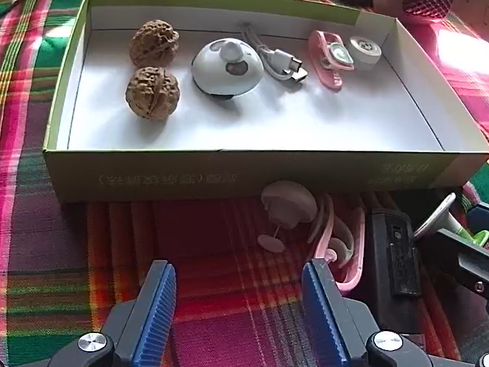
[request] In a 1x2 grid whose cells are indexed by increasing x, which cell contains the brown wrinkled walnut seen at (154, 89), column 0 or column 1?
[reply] column 0
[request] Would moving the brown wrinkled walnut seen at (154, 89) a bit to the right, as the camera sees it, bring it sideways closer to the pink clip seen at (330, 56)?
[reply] yes
